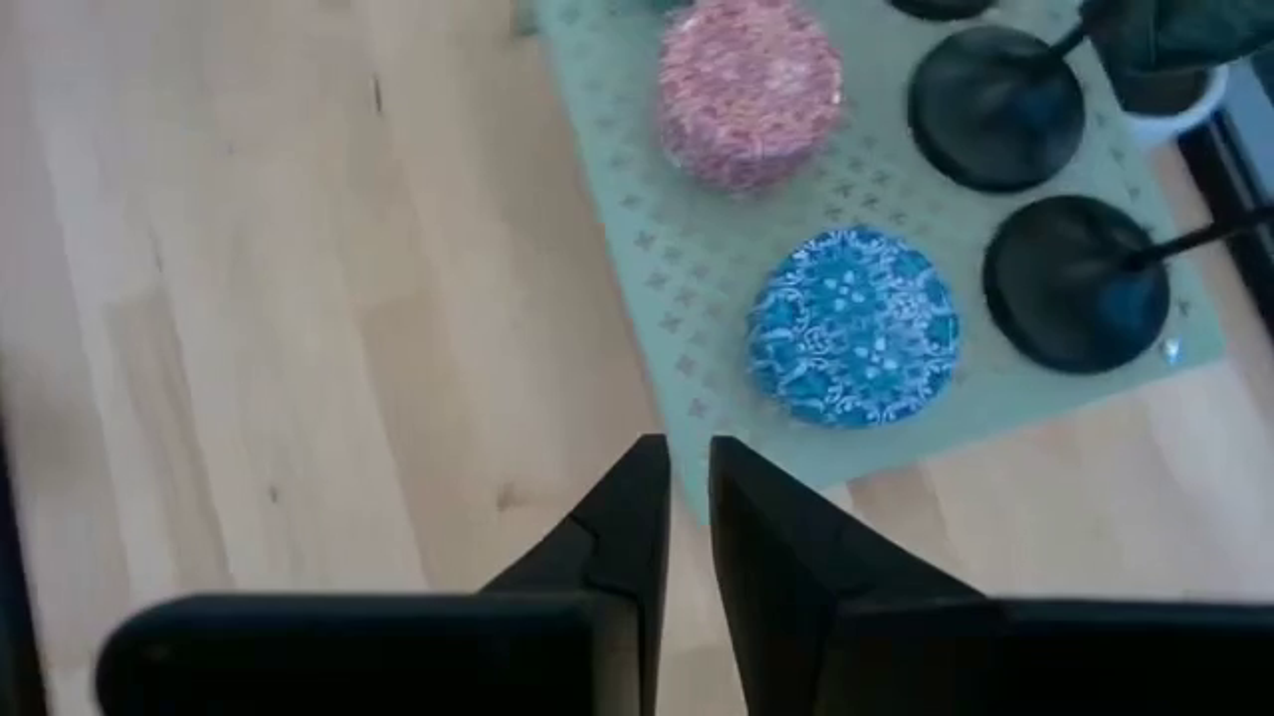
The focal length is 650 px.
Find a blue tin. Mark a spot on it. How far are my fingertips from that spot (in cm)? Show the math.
Where the fingertips would meet: pixel (696, 463), depth ≈ 10.9 cm
Blue tin: pixel (856, 329), depth ≈ 19.6 cm
Ahead = object depth − fingertip depth = 19.6 − 10.9 = 8.7 cm
Right of the fingertips ≈ 5.7 cm
Down from the fingertips ≈ -2.6 cm
Distance = √(ahead² + right² + down²) = √(8.7² + 5.7² + (-2.6)²) = 10.7 cm
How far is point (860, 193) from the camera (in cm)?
24.4
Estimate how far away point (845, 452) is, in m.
0.227
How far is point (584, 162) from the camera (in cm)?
24.1
